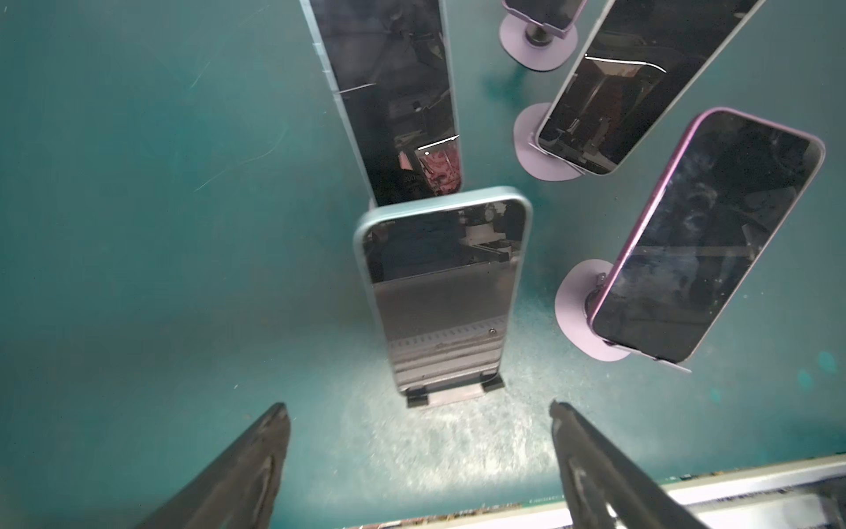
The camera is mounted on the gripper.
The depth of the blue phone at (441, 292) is 14.0 centimetres.
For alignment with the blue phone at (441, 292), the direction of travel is right.
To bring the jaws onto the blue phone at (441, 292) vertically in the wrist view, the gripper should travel 1.0 centimetres up.
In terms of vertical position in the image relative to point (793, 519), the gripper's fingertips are further up.
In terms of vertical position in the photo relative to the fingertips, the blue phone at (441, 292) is further up.
